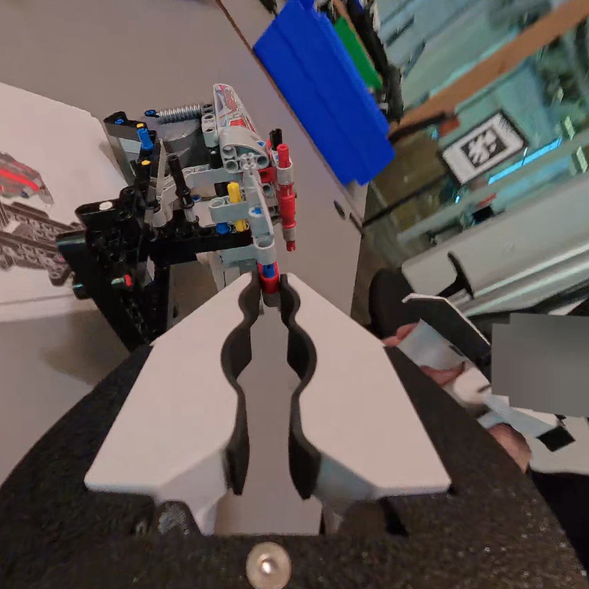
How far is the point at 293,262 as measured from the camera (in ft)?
1.25

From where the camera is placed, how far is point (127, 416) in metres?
0.07

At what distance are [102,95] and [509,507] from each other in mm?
304

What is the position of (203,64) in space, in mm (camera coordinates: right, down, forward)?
(-104, -253, 418)

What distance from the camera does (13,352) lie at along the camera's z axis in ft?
0.44

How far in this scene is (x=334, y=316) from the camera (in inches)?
4.29

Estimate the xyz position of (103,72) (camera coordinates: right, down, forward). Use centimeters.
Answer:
(-13.8, -15.7, 26.3)

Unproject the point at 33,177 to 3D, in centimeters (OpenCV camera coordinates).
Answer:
(-13.1, -5.7, 17.7)

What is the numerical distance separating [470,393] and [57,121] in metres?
0.30

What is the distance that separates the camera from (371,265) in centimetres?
351.6

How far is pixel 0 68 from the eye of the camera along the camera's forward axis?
0.19 m

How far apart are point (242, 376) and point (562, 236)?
4247mm

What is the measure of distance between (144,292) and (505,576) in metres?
0.12

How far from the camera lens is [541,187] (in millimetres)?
4512

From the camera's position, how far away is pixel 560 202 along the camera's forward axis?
3.58 meters

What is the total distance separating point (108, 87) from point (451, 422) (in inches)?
11.81

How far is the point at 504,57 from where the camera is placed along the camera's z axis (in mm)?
3308
